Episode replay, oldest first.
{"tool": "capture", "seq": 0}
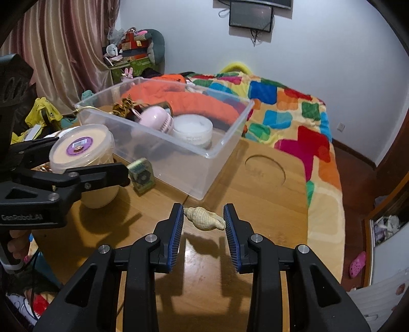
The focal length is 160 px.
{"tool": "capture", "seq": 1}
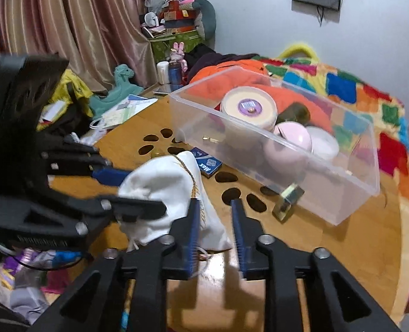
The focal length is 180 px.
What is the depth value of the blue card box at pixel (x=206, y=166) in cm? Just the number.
22.7
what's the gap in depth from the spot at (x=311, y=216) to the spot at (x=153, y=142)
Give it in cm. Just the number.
9.3
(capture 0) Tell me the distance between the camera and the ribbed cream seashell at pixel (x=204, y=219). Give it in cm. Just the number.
11.2
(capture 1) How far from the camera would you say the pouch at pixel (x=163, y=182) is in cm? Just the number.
14.3
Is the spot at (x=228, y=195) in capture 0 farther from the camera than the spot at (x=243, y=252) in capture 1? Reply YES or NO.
YES.
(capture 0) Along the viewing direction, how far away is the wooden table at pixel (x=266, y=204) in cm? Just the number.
18.5
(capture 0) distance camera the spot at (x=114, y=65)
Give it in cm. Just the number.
131.9
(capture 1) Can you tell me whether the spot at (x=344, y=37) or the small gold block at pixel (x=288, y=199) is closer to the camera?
small gold block at pixel (x=288, y=199)
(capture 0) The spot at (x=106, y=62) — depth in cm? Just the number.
131.1
